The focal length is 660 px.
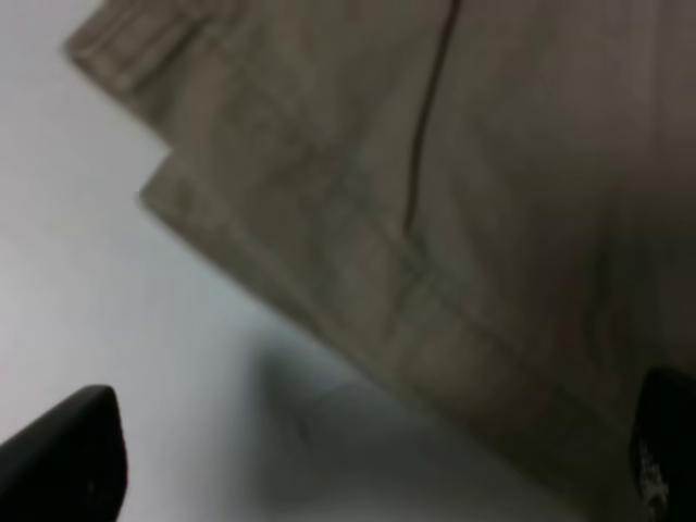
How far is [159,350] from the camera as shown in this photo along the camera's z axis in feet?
0.587

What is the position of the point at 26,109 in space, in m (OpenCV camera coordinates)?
(-0.085, -0.040, 0.178)

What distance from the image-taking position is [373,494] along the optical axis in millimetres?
182

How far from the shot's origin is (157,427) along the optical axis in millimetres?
178

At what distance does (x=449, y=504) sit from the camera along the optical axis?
0.183 metres

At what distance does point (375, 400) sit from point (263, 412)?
0.031 m

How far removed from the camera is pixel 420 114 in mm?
176

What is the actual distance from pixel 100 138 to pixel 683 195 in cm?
15.6

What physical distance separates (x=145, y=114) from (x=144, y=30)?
0.022 m

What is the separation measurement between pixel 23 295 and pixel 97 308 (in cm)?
1.9

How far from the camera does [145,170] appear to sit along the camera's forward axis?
18.1cm

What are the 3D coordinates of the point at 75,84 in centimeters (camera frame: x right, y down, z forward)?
(-7.3, -4.7, 17.9)

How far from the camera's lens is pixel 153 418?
17.8cm

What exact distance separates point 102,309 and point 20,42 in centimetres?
7.5

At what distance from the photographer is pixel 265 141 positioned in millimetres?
174

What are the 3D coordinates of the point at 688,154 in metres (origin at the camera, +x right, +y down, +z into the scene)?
(0.091, -0.028, 0.177)

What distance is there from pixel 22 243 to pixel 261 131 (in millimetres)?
69

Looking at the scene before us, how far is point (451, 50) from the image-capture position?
17.8 cm
